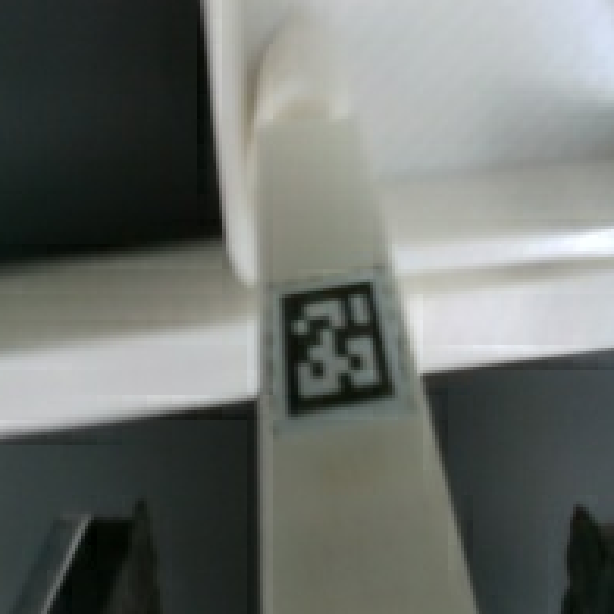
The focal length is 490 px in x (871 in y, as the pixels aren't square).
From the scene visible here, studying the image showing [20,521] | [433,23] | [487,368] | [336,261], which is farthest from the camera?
[20,521]

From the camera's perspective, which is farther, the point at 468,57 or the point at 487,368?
the point at 487,368

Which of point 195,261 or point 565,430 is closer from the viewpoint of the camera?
point 195,261

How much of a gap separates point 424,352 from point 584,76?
0.080m

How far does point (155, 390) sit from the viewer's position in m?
0.181

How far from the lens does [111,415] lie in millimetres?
184

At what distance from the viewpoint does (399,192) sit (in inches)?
7.39

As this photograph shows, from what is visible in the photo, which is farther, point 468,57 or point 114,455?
point 114,455

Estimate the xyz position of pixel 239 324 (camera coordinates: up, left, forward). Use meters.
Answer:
(-0.003, 0.023, 0.174)

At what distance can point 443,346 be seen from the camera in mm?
179

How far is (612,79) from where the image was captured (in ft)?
0.575

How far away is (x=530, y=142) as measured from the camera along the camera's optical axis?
0.601 ft

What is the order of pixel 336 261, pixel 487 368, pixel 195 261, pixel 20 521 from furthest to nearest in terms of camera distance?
pixel 20 521 > pixel 487 368 > pixel 195 261 > pixel 336 261

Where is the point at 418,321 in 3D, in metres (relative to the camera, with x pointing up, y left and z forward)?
(-0.003, -0.040, 0.176)

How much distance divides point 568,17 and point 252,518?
18.4 cm

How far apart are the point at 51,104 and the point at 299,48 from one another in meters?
0.088

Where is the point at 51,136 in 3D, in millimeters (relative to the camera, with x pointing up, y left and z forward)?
(34, 91, 181)

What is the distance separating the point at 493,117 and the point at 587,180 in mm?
37

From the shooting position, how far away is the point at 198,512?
0.247m

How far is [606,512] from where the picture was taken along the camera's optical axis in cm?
25.6

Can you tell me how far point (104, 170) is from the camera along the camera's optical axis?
18.6 cm

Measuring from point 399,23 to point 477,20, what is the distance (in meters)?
0.027

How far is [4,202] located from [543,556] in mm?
271
